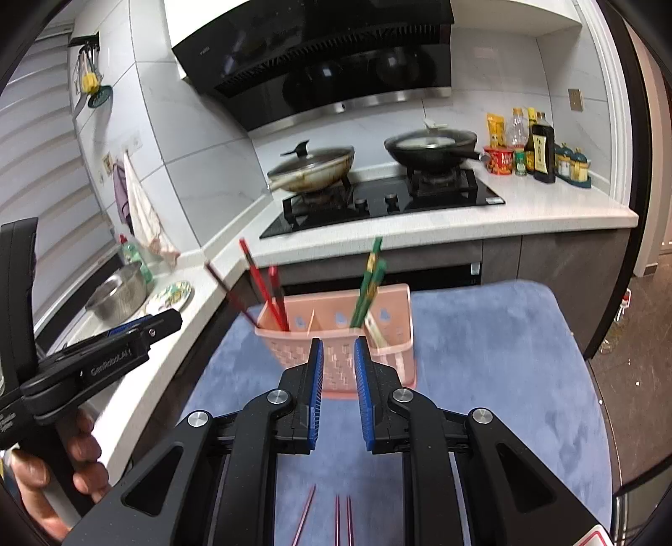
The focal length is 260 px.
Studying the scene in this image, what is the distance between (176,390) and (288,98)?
1034 millimetres

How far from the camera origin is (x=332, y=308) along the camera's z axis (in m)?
0.33

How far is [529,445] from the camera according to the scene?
0.21 metres

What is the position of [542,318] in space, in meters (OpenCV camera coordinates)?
(0.352, 0.063, 0.343)

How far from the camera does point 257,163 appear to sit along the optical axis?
1.10 m

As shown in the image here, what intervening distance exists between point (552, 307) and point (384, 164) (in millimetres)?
903

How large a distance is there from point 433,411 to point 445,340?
350mm

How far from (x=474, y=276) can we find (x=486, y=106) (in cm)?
77.8

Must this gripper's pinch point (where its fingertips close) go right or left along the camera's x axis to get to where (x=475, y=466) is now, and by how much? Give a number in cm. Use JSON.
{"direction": "right", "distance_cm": 3.6}

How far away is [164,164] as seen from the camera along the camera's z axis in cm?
58.5

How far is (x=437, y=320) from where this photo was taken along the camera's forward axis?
42.3 centimetres

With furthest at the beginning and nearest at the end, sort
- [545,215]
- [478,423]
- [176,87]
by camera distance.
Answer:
1. [176,87]
2. [545,215]
3. [478,423]

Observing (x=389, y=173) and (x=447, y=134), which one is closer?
(x=447, y=134)

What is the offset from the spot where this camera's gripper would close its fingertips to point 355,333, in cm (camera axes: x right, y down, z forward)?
(1.7, 1.6, 13.4)

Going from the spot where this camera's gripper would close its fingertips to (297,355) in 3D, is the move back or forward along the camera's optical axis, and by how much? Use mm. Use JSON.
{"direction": "forward", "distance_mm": 180}

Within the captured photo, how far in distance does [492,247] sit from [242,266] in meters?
0.70

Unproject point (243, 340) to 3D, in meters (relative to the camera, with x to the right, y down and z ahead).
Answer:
(-0.197, 0.122, 0.508)

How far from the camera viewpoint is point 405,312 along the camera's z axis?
0.30 m

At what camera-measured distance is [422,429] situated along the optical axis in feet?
0.20

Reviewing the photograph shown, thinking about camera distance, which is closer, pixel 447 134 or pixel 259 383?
pixel 259 383

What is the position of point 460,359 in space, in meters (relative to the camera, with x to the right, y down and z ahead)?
(0.184, 0.116, 0.349)

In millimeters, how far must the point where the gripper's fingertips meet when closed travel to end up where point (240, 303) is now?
192

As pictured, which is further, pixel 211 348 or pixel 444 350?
pixel 211 348

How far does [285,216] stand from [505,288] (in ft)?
2.34

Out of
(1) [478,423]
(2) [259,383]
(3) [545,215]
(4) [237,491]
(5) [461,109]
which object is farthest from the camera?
(5) [461,109]

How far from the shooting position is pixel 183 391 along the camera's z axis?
18.51 inches

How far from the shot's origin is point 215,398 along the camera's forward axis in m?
0.40
